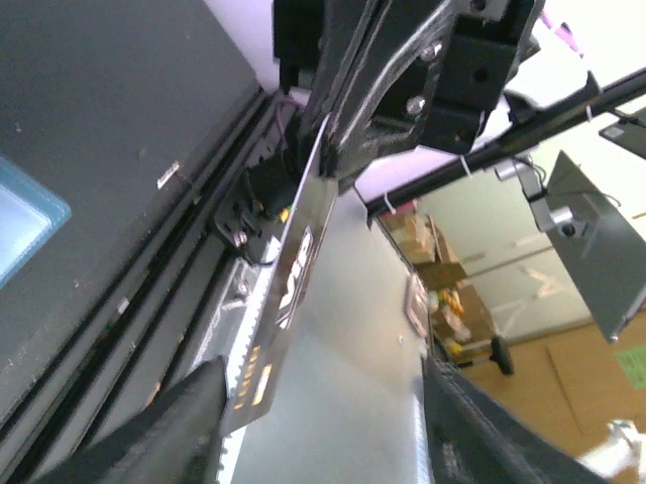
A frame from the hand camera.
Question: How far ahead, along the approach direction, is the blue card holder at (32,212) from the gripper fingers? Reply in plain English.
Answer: In the gripper's forward direction, the gap from the tips to the blue card holder at (32,212) measures 12.4 centimetres.

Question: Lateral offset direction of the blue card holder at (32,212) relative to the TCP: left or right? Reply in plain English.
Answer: Relative to the end effector, the blue card holder at (32,212) falls on the left.

